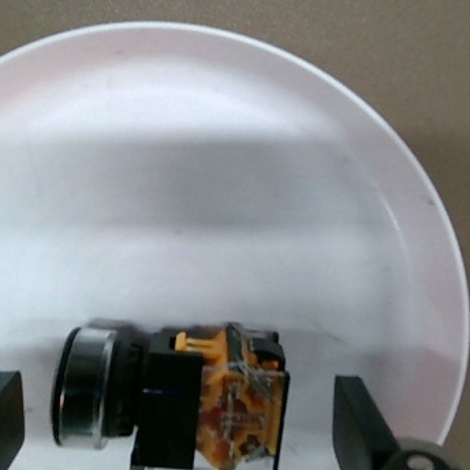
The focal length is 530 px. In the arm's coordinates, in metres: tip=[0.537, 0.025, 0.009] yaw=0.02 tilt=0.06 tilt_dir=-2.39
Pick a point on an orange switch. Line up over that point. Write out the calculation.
Orange switch: at (174, 401)
Where the gripper would land: (183, 388)
Gap right in the picture ≈ -0.001 m
Gap up in the picture ≈ 0.005 m, ignoring height (the point only appears below the landing spot because of the viewpoint)
Picture right, in the arm's axes = (cos(yaw), sin(yaw)) = (cos(0.02), sin(0.02)) = (1.000, 0.020)
Picture up, in the arm's axes = (-sin(yaw), cos(yaw)) = (-0.020, 1.000)
Move = gap right × picture right + gap up × picture up = -0.001 × (1.000, 0.020) + 0.005 × (-0.020, 1.000) = (-0.001, 0.005) m
Goal = tip + move = (0.537, 0.025) + (-0.001, 0.005) = (0.536, 0.030) m
Distance to move = √((-0.001)² + 0.005²) = 0.005 m
Lined up to begin with (within 0.02 m)? 0.005 < 0.02, so yes
